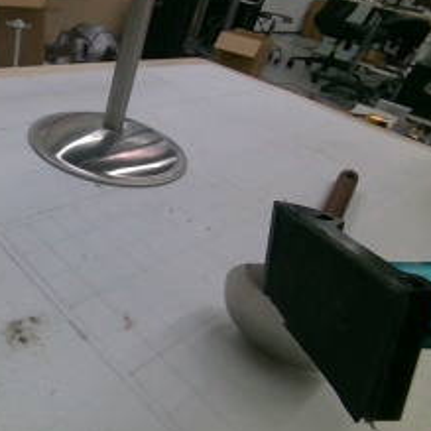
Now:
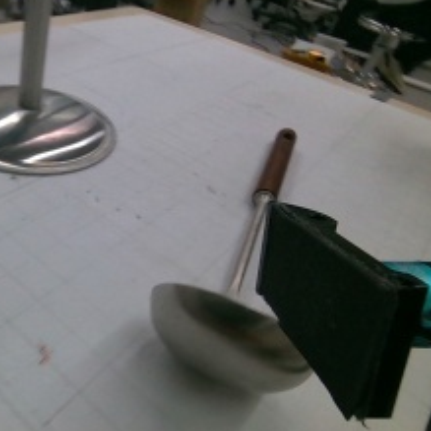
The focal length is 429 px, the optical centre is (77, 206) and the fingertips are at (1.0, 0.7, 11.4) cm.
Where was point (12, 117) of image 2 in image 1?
[96, 134]
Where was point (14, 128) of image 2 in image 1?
[98, 145]
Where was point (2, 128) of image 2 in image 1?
[88, 144]
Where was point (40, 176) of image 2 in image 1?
[120, 186]
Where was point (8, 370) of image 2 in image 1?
[99, 330]
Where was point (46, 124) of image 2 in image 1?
[126, 144]
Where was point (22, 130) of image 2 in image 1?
[105, 147]
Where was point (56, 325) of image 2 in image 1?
[137, 302]
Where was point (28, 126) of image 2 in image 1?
[110, 144]
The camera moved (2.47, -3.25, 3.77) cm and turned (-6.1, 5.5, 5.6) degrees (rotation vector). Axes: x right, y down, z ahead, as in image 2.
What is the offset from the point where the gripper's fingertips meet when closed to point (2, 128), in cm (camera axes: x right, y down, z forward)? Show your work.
Match in image 1: (88, 144)
Lens distortion: small
Corrected for the turn = (88, 144) rotated by (6.1, -5.5, -5.6) degrees = (38, 97)
Parallax in x = 38 - 2 = 36 px
Pixels from centre = 38 - 77 = -39 px
Depth = (focal length * move right - pixels from centre * move ahead) / parallax = (429 * 2.47 - (-39) * 3.77) / 36 = (1059.63 - (-147.03)) / 36 = 1206.66 / 36 = 33.5 cm
Right of the camera = (x - centre x) * depth / focal length = (2 - 77) * 33.5 / 429 = -5.9 cm
Down from the camera = (y - centre y) * depth / focal length = (128 - 206) * 33.5 / 429 = -6.1 cm
From the fingertips = (right, down, depth) - fingertips = (-5.9, -6.1, 33.5) - (1.0, 0.7, 11.4) = (-6.9, -6.8, 22.1) cm
Between the fingers? no
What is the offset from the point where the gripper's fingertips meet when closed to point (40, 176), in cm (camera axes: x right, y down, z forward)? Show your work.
Match in image 1: (120, 186)
Lens distortion: small
Corrected for the turn = (120, 186) rotated by (6.1, -5.5, -5.6) degrees = (75, 138)
Parallax in y = 138 - 176 = -38 px
Pixels from centre = 138 - 206 = -68 px
Depth = (focal length * move down - pixels from centre * move ahead) / parallax = (429 * (-3.25) - (-68) * 3.77) / (-38) = (-1394.25 - (-256.36)) / (-38) = -1137.89 / (-38) = 29.9 cm
Right of the camera = (x - centre x) * depth / focal length = (40 - 77) * 29.9 / 429 = -2.6 cm
Down from the camera = (y - centre y) * depth / focal length = (176 - 206) * 29.9 / 429 = -2.1 cm
From the fingertips = (right, down, depth) - fingertips = (-2.6, -2.1, 29.9) - (1.0, 0.7, 11.4) = (-3.6, -2.8, 18.5) cm
Between the fingers? no
